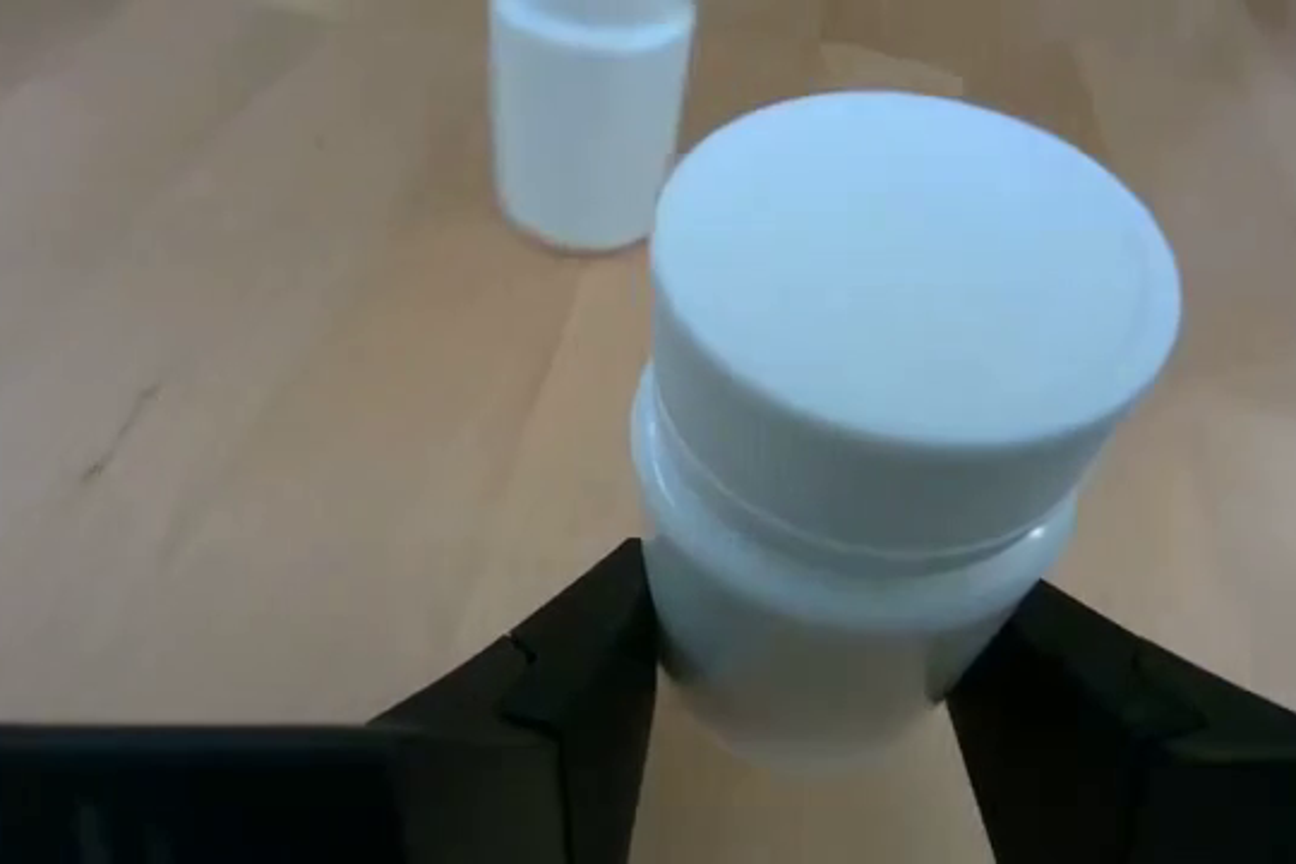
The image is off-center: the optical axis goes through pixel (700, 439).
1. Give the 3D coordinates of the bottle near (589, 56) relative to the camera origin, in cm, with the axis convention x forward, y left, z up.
(14.0, 2.0, 6.9)
